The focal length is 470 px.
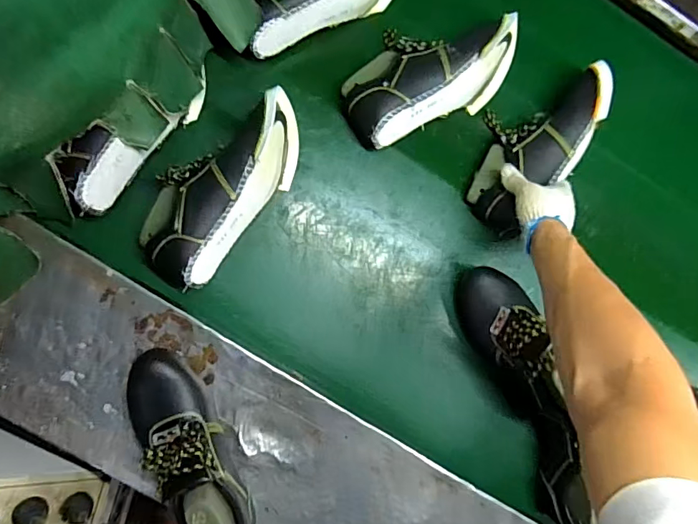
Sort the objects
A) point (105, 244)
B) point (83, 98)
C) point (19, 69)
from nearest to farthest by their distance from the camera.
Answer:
point (19, 69)
point (83, 98)
point (105, 244)

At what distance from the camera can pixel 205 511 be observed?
0.514 m

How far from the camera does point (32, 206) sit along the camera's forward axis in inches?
24.31

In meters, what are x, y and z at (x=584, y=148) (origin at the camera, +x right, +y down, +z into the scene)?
(0.356, -0.171, 0.706)

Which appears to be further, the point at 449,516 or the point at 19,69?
the point at 449,516

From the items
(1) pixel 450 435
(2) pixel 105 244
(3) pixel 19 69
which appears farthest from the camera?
(1) pixel 450 435

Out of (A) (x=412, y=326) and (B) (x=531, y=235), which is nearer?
(B) (x=531, y=235)

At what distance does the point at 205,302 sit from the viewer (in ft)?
2.169

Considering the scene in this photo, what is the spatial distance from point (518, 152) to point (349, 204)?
26.4 centimetres

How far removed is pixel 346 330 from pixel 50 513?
0.478m

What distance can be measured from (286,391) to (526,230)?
384 mm

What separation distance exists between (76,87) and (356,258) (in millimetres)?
416

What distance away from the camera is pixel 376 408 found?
2.294 feet

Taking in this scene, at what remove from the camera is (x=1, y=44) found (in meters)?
0.443

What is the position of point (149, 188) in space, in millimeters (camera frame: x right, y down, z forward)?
(-279, -103, 655)

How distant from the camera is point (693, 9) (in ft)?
2.456

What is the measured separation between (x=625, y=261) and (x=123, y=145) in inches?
30.53

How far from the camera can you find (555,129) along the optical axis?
0.687 m

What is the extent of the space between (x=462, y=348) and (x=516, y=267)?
0.152 m

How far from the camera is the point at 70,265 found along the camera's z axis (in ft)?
1.983

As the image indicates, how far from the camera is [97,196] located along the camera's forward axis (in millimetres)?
616

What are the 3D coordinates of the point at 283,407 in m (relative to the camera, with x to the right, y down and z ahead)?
(-0.090, 0.200, 0.642)

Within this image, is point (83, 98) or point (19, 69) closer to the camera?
point (19, 69)
